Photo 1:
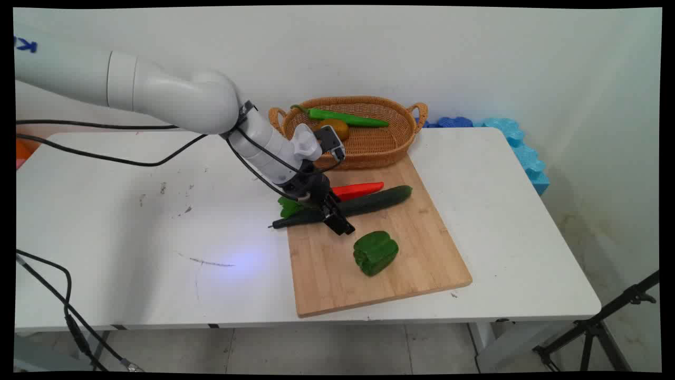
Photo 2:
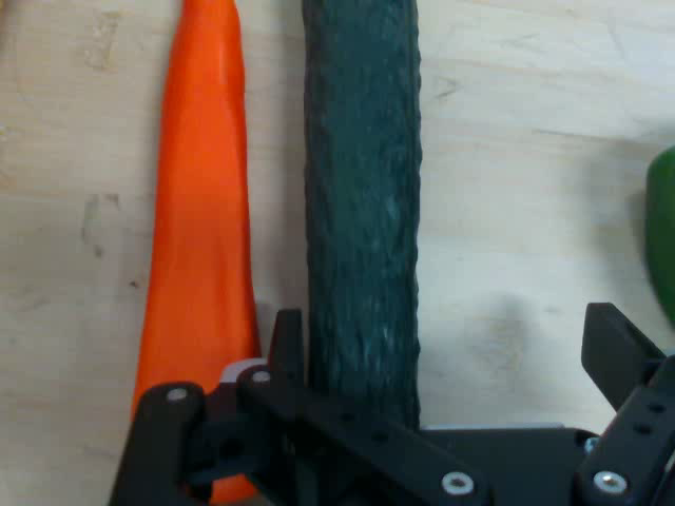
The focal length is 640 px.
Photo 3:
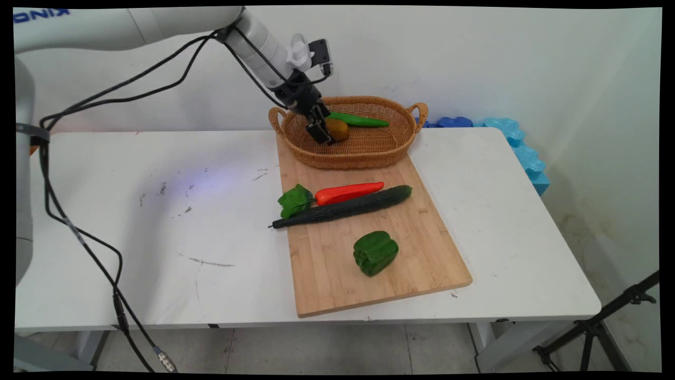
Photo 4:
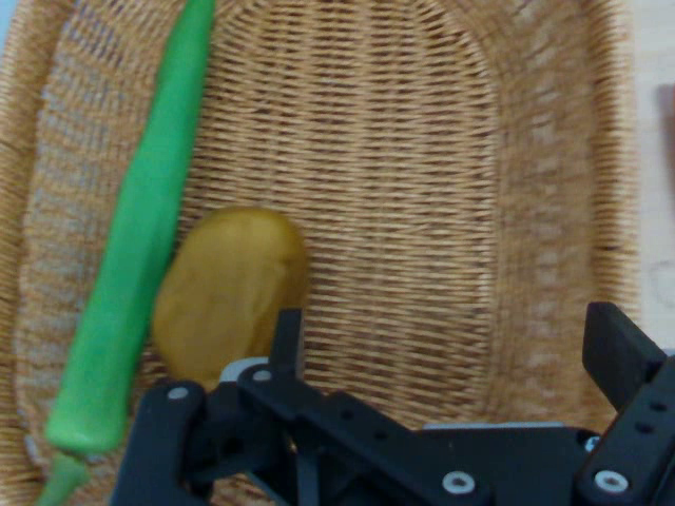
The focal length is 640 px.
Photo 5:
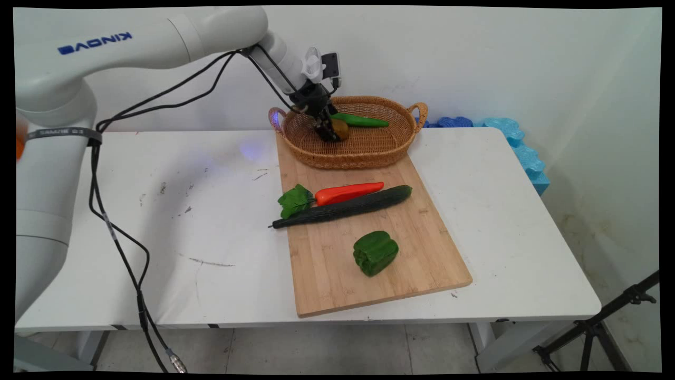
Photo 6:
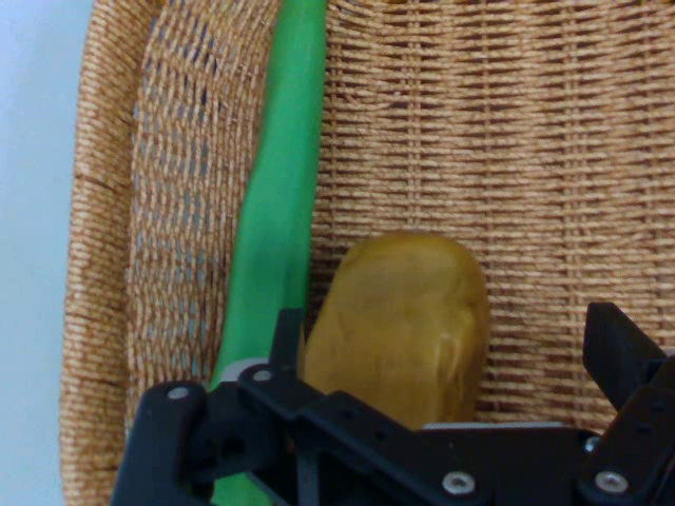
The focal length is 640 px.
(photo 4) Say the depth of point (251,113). Looks like 32.9 cm.
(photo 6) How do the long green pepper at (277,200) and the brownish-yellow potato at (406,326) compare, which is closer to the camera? That would be the brownish-yellow potato.
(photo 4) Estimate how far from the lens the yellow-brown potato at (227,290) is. It's roughly 26.7 cm from the lens.
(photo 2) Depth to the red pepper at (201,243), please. About 19.0 cm.
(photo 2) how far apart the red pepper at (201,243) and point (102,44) About 9.3 cm apart.
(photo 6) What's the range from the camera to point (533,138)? The depth is 24.2 cm.
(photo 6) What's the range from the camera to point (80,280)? The depth is 20.9 cm.
